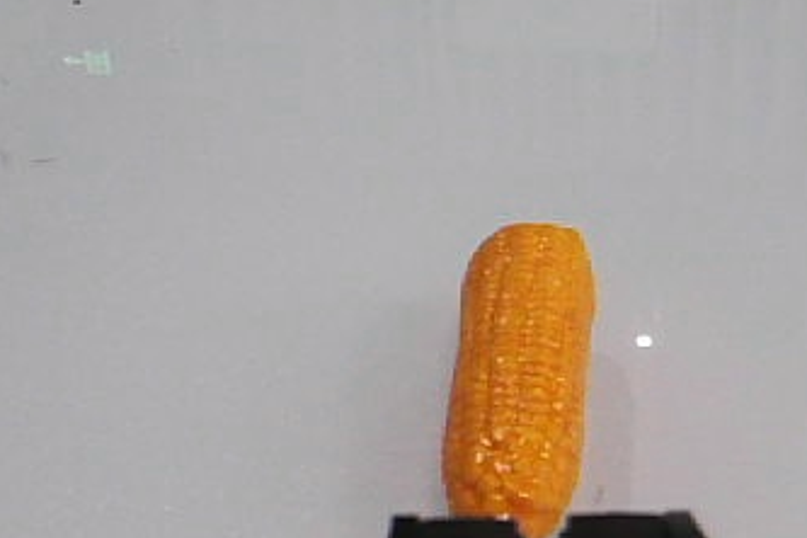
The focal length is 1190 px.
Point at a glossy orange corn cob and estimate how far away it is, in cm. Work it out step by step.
Pixel: (527, 362)
Edge pixels: (453, 373), (588, 389)
Size in the image = √((588 − 453)² + (389 − 373)²) = 136 px
Physical size ≈ 4.0 cm
Distance = focal length × physical size / size in the image = 1190 × 4.0 / 136 = 35.0 cm
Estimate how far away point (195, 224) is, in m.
0.493
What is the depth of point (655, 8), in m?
0.699
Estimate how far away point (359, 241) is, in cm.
47.9
